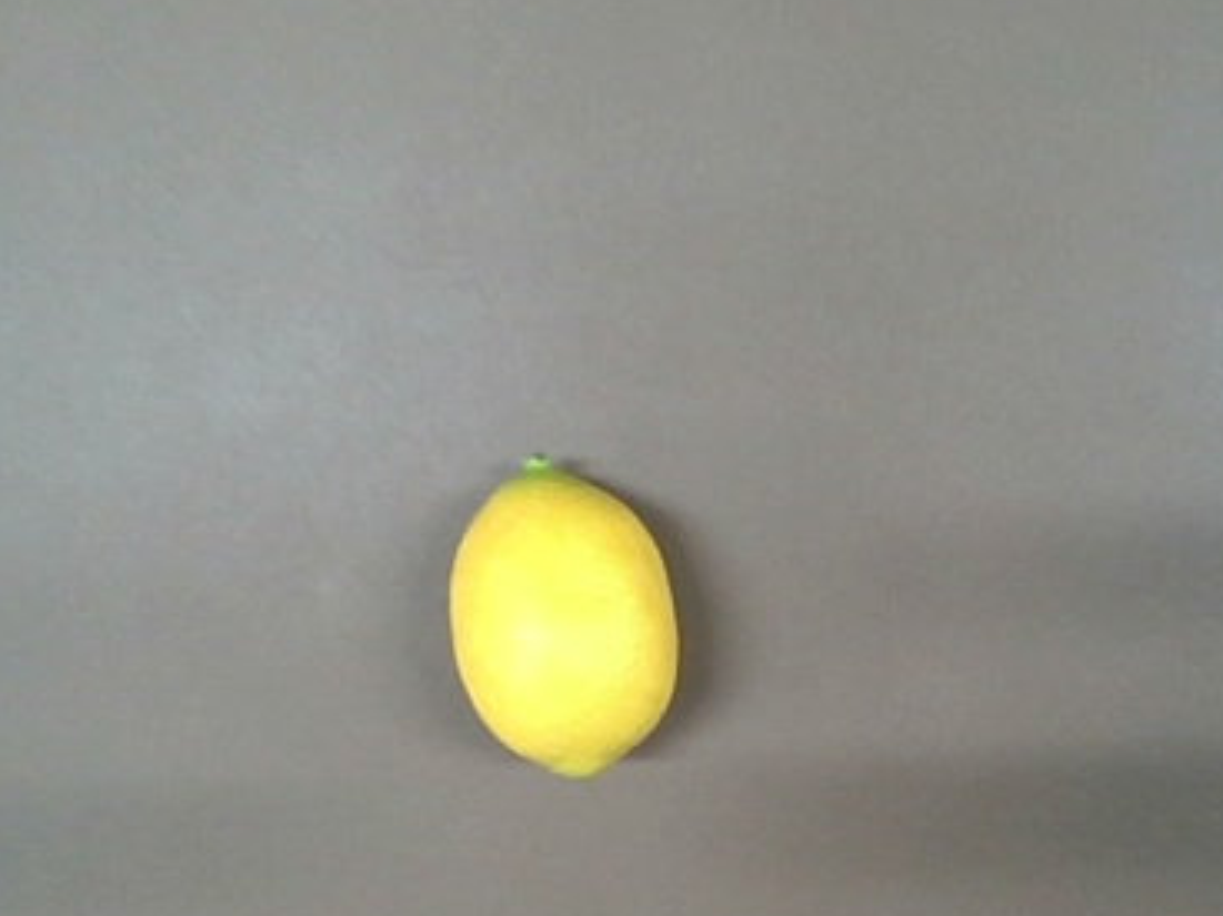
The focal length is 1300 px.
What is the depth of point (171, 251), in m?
0.394
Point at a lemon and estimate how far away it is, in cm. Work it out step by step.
Pixel: (568, 644)
Endpoints: (467, 526), (658, 717)
Apparent size = sqrt((658 - 467)^2 + (717 - 526)^2) = 270 px
Real size ≈ 7.6 cm
Depth = focal length * real size / apparent size = 1300 * 7.6 / 270 = 36.6 cm
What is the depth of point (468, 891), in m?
0.415
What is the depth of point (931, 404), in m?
0.388
